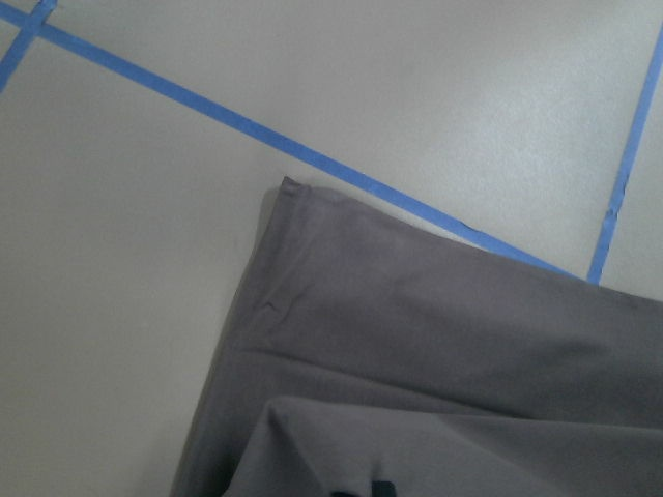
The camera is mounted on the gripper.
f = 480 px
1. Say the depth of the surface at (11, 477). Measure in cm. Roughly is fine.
25 centimeters
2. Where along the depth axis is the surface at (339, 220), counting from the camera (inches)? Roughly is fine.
12 inches
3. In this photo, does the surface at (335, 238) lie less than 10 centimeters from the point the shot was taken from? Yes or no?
No
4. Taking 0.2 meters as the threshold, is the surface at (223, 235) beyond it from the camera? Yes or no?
Yes
